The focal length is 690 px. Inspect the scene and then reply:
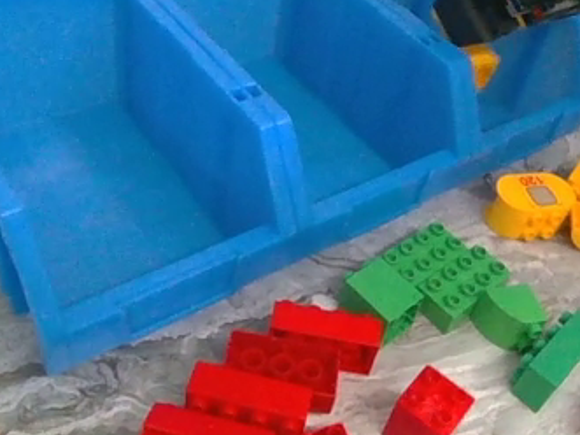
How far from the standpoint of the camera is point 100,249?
44.9cm

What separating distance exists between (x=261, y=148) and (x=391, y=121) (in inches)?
6.88

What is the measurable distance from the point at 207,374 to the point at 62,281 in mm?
123

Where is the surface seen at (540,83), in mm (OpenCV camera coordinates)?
(218, -117, 581)

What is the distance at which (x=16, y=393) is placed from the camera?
0.379 meters

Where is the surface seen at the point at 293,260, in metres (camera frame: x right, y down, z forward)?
(0.003, 0.026, 0.429)

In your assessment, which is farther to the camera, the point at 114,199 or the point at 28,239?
the point at 114,199

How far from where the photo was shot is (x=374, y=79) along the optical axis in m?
0.534

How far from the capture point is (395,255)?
1.479ft

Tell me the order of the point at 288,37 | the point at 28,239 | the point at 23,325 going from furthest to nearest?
the point at 288,37, the point at 23,325, the point at 28,239

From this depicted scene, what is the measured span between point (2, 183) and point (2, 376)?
0.117 metres

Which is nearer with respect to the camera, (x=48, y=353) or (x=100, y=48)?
(x=48, y=353)

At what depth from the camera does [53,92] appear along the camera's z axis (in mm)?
515

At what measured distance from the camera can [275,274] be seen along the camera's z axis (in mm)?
457

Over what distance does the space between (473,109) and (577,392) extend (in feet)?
0.650

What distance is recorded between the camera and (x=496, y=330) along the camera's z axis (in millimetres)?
431

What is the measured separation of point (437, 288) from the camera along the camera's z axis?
1.434 ft

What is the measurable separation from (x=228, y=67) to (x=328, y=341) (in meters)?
0.175

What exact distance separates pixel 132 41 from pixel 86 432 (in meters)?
0.272

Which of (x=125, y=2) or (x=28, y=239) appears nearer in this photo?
(x=28, y=239)

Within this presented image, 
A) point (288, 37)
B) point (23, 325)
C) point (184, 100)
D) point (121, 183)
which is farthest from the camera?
point (288, 37)

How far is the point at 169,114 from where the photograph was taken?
48.9 centimetres

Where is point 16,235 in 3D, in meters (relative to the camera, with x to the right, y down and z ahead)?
(-0.125, 0.008, 0.323)
